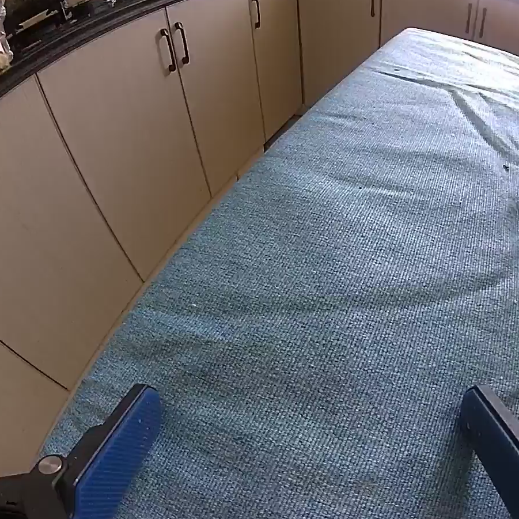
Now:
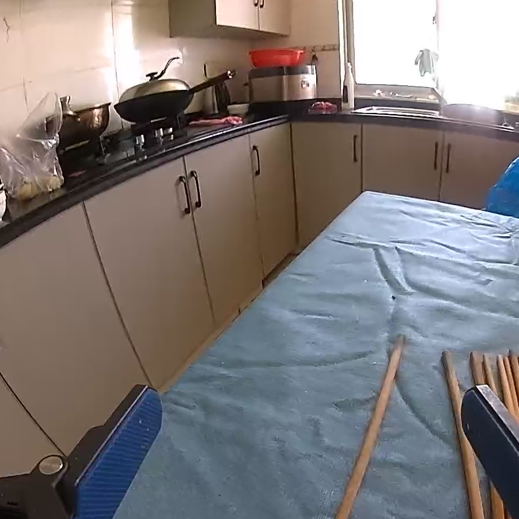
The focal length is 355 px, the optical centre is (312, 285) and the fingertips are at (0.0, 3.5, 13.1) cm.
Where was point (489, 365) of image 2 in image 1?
out of view
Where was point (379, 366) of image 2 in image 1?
out of view
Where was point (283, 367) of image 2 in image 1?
[336, 313]
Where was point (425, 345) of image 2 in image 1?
out of view
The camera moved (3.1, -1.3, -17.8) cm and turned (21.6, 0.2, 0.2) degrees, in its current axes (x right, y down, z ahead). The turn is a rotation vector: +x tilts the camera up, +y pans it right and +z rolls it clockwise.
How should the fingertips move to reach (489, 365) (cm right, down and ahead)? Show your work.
Same point in image 1: out of view, so can't triangulate
Depth ~ 28.4 cm
Right of the camera ~ 15.9 cm
Down from the camera ~ 7.2 cm
Offset = (right, down, depth) - fingertips = (15.9, 7.2, 28.4) - (0.0, 3.5, 13.1) = (15.9, 3.7, 15.3) cm
If I closed now, would that point be between the fingertips? no
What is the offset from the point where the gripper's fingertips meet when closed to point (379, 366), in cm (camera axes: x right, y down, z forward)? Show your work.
Same point in image 1: out of view, so can't triangulate
Depth ~ 29.7 cm
Right of the camera ~ 5.8 cm
Down from the camera ~ 7.0 cm
Offset = (right, down, depth) - fingertips = (5.8, 7.0, 29.7) - (0.0, 3.5, 13.1) = (5.8, 3.5, 16.6) cm
If I closed now, would that point be between the fingertips? no
